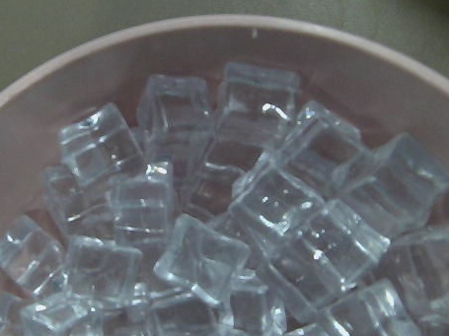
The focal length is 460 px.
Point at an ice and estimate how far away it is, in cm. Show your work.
Position in the image: (27, 253)
Endpoints: (5, 234), (55, 280)
Apparent size = sqrt((55 - 5)**2 + (280 - 234)**2) = 68 px
Physical size ~ 2.4 cm
Depth = focal length * physical size / apparent size = 460 * 2.4 / 68 = 16.2 cm
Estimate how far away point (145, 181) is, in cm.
15.9
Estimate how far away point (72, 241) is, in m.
0.161
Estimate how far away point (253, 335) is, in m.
0.153
